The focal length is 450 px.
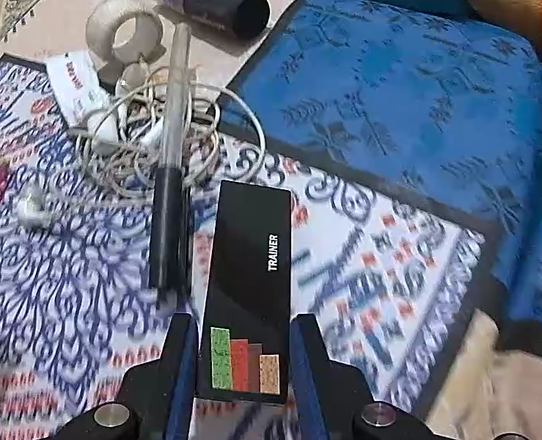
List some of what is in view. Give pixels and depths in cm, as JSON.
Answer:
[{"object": "flat black box", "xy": [247, 292], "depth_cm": 13.4}]

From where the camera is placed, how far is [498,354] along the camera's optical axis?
16.1 centimetres

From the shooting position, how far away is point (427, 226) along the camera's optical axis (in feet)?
0.533

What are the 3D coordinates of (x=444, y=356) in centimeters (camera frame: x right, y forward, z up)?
(5.9, 13.9, -4.5)

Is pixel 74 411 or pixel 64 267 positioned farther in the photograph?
pixel 64 267

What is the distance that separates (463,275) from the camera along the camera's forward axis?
151 mm

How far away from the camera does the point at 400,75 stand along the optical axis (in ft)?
0.657

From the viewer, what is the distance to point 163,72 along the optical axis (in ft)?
0.746

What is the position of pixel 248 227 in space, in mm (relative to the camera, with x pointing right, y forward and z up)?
(-7, 147, -2)

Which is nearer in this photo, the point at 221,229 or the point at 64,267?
the point at 221,229

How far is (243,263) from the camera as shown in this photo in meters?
0.140

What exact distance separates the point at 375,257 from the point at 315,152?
0.171 feet

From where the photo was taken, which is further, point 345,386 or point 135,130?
point 135,130

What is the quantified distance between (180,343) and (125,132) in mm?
125

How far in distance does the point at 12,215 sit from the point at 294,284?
0.144 m

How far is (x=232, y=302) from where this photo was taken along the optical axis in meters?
0.132

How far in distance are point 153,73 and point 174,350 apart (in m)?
0.171

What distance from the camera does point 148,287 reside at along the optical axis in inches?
6.67
